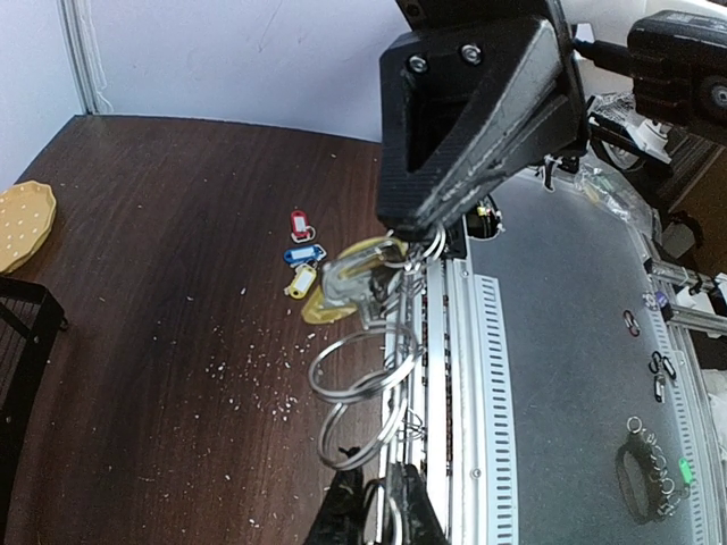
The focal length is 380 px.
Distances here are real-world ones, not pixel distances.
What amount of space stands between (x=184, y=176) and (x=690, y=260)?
9.483 ft

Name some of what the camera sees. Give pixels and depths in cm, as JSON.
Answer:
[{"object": "yellow-tagged metal key", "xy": [302, 281], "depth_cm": 47.6}]

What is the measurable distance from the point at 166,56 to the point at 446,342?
724mm

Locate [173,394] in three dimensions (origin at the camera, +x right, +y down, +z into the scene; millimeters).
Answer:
(-219, 119, 364)

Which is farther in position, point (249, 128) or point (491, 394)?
point (249, 128)

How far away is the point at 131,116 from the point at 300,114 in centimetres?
35.4

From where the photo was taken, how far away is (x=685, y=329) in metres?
0.580

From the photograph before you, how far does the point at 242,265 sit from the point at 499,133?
43.1 cm

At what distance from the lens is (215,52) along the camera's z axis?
0.582 metres

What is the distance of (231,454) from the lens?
0.344 m

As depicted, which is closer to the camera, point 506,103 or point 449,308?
point 506,103

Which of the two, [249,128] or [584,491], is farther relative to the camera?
[249,128]

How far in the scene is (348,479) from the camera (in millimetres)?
81

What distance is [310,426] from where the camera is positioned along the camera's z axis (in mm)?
380

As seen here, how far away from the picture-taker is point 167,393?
363mm

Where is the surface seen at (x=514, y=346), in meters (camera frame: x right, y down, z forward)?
(0.186, 0.083, 0.483)

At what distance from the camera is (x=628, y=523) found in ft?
1.174

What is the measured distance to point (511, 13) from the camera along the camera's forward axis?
0.313 feet
